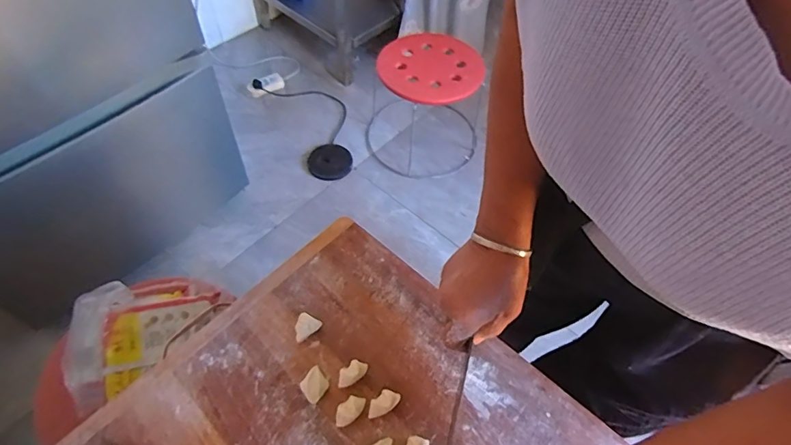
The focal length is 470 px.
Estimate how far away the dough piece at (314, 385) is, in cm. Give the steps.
Opposite edges: (323, 373), (304, 396)
Actual size ≈ 3.1 cm
Apparent size = √((323 - 304)² + (396 - 373)²) = 30 px
Distance = focal length × actual size / apparent size = 470 × 3.1 / 30 = 48.6 cm
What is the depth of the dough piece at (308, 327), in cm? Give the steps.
Opposite edges: (313, 316), (297, 342)
Actual size ≈ 3.5 cm
Apparent size = √((313 - 297)² + (342 - 316)²) = 31 px
Distance = focal length × actual size / apparent size = 470 × 3.5 / 31 = 53.1 cm
